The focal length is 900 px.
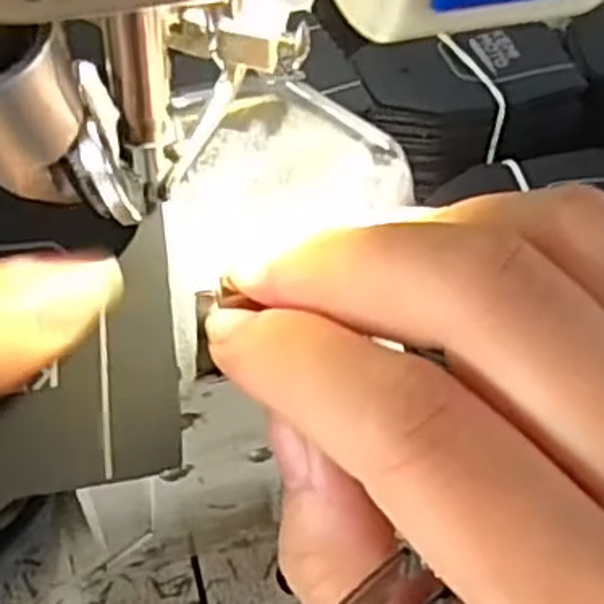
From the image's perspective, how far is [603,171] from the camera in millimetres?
301

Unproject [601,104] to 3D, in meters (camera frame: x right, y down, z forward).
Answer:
(0.112, -0.074, 0.335)

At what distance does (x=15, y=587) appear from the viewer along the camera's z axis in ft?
0.945

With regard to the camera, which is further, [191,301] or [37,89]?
[191,301]

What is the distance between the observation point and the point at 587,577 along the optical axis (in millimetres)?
111

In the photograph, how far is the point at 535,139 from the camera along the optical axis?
0.330 meters

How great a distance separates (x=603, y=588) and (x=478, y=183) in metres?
0.209

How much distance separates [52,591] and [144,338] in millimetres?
172

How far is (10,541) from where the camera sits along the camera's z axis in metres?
0.270

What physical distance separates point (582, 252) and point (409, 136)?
0.205 m

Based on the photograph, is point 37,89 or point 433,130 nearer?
point 37,89

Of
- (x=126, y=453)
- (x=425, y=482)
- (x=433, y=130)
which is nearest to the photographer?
(x=425, y=482)

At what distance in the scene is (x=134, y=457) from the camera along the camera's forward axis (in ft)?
0.458

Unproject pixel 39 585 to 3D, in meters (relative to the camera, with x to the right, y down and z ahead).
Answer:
(-0.084, 0.090, 0.288)

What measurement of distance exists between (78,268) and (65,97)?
0.030 m

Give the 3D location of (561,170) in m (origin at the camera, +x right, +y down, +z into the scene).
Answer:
(0.087, -0.044, 0.302)

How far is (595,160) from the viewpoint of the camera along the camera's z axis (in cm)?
30.2

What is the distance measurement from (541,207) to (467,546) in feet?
0.155

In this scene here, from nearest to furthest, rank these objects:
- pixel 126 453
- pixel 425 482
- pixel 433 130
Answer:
pixel 425 482
pixel 126 453
pixel 433 130

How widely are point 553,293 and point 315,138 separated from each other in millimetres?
68

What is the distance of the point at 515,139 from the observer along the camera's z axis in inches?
12.78

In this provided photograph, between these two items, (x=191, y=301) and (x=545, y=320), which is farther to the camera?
(x=191, y=301)

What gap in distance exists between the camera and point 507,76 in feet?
1.064
